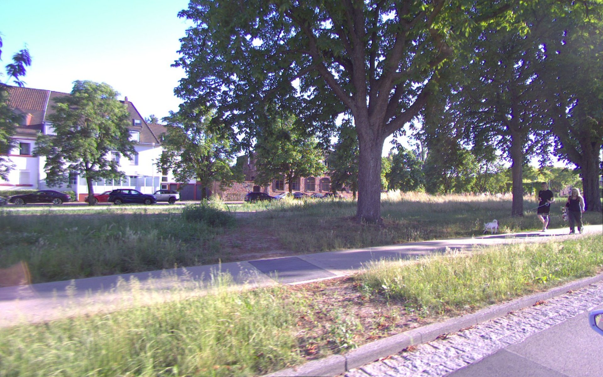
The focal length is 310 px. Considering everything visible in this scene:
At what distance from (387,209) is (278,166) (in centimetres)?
2547

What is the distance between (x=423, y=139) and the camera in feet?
56.5

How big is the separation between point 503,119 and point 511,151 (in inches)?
63.9

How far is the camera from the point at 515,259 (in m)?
5.74

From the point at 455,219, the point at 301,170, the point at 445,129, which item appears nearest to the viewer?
the point at 455,219

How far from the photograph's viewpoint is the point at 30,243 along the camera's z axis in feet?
20.3

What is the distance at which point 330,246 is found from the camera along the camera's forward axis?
7462 millimetres

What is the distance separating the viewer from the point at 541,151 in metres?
25.3

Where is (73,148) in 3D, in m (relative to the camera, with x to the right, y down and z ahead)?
(-18.53, -3.30, 24.85)

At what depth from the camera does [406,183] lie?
46.1 meters

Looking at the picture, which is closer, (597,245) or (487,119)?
(597,245)

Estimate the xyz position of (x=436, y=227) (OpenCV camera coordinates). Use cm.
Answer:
(434, 115, 1009)

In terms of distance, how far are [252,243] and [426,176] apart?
170 feet

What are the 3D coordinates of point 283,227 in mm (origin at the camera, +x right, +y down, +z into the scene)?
(-590, 1044, 9036)

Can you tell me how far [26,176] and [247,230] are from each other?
41903 mm

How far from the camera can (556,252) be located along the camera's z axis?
6571mm

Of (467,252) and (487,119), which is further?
(487,119)

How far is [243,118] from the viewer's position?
34.3ft

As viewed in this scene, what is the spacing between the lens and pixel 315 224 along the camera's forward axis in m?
9.53

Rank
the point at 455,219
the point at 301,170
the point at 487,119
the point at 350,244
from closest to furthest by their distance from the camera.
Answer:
1. the point at 350,244
2. the point at 455,219
3. the point at 487,119
4. the point at 301,170

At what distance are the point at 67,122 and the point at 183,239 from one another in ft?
82.7

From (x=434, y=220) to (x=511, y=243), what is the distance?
13.6 feet

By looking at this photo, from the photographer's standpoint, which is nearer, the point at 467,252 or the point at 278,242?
the point at 467,252
